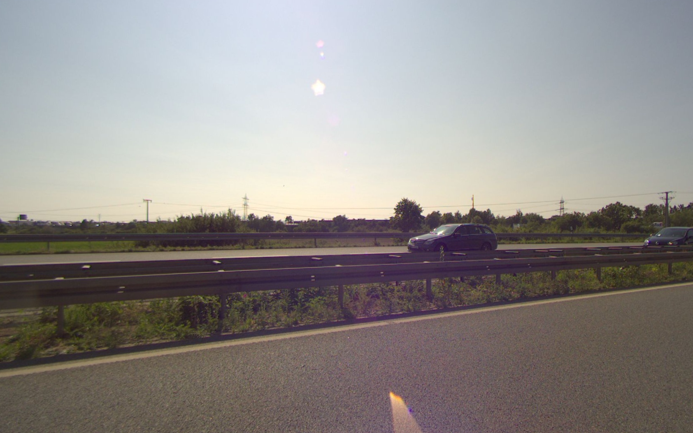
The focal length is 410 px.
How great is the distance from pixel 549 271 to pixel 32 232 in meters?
19.0

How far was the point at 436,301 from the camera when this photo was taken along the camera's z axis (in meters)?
7.21

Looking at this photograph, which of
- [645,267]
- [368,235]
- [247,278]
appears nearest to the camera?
[247,278]

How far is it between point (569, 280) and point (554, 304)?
3.53m

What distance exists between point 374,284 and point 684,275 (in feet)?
31.9

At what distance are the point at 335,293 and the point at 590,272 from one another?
838 centimetres

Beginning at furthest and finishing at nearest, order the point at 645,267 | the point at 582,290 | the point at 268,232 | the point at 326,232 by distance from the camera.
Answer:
the point at 326,232
the point at 268,232
the point at 645,267
the point at 582,290

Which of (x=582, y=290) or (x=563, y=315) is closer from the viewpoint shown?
(x=563, y=315)

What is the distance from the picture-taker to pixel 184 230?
63.9 feet

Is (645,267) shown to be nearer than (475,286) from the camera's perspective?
No

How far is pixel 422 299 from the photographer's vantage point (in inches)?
311

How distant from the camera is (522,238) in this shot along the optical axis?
3077 centimetres

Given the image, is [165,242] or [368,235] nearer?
[165,242]

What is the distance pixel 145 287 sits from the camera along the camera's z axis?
17.7ft

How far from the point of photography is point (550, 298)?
306 inches

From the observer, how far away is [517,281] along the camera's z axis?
9.37m

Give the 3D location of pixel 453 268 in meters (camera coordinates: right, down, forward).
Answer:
(2.12, 0.99, 7.96)

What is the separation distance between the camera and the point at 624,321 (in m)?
5.95

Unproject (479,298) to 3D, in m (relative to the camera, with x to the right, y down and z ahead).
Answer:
(2.57, 1.52, 7.72)

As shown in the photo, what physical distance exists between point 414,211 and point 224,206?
14.0 metres

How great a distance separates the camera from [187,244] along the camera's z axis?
65.6 ft

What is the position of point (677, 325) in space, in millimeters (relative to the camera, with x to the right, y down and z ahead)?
(4861, 1539, 5778)

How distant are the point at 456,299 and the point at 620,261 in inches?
262
